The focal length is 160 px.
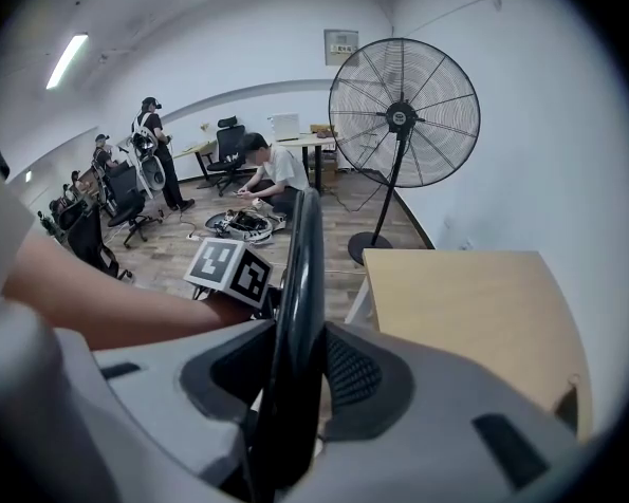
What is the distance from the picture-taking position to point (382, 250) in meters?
0.435

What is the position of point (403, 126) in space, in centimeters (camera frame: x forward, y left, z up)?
(63.9, -46.6, 62.8)

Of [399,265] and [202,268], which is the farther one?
[399,265]

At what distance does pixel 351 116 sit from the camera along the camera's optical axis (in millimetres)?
731

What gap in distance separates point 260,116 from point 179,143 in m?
1.783

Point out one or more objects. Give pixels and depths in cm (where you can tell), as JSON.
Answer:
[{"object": "large floor fan", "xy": [404, 112], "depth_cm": 57.7}, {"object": "upright black chair tube", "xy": [303, 282]}]

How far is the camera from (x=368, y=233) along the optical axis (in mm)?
1559

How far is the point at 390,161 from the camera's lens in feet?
2.795

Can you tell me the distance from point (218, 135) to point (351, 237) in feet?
9.200

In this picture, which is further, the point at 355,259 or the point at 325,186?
the point at 325,186

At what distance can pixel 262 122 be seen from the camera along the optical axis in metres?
2.122

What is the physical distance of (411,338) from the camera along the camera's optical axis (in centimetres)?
28.1

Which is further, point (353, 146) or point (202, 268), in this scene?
point (353, 146)

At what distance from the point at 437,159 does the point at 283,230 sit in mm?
1396

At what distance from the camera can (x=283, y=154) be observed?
1.195 metres

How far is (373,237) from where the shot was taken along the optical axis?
1.347 meters

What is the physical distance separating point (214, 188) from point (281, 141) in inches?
70.41

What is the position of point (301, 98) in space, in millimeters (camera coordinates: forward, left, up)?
(1898, 141, 2377)
